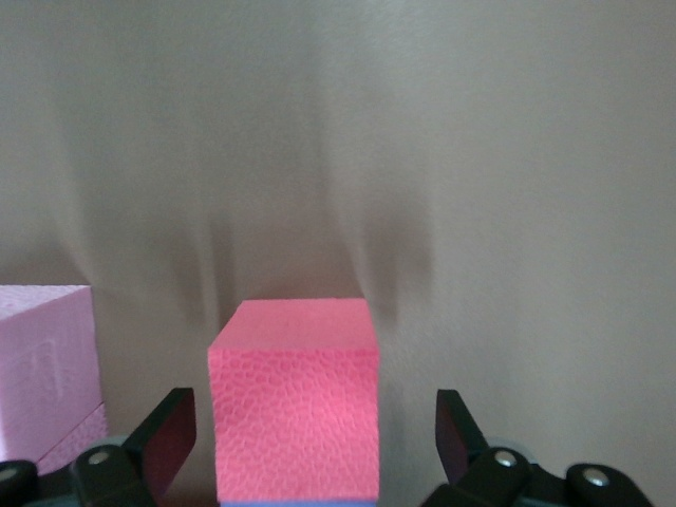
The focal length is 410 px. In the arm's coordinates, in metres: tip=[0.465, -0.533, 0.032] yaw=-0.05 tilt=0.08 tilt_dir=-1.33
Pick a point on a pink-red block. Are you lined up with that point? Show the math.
Pink-red block: pixel (296, 408)
Spot straight below the gripper: (315, 412)
Gap right in the image ≈ -0.006 m
Gap up in the image ≈ 0.015 m
Image right, in the arm's axes = (cos(yaw), sin(yaw)) = (cos(-0.05), sin(-0.05)) = (0.999, -0.050)
Image up, in the arm's axes = (-sin(yaw), cos(yaw)) = (0.050, 0.999)
Move = gap right * image right + gap up * image up = -0.006 * (0.999, -0.050) + 0.015 * (0.050, 0.999) = (-0.005, 0.015) m
Goal = tip + move = (0.465, -0.533) + (-0.005, 0.015) = (0.460, -0.518) m
Distance to move = sqrt((-0.005)^2 + 0.015^2) = 0.016 m
Lined up (within 0.02 m)? 0.016 < 0.02, so yes
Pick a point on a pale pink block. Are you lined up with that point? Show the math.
Pale pink block: pixel (40, 370)
Spot straight below the gripper: (315, 412)
Gap right in the image ≈ -0.112 m
Gap up in the image ≈ 0.017 m
Image right, in the arm's axes = (cos(yaw), sin(yaw)) = (cos(-0.05), sin(-0.05)) = (0.999, -0.050)
Image up, in the arm's axes = (-sin(yaw), cos(yaw)) = (0.050, 0.999)
Move = gap right * image right + gap up * image up = -0.112 * (0.999, -0.050) + 0.017 * (0.050, 0.999) = (-0.111, 0.023) m
Goal = tip + move = (0.465, -0.533) + (-0.111, 0.023) = (0.354, -0.510) m
Distance to move = sqrt((-0.111)^2 + 0.023^2) = 0.113 m
Lined up (within 0.02 m)? 0.113 >= 0.02, so no
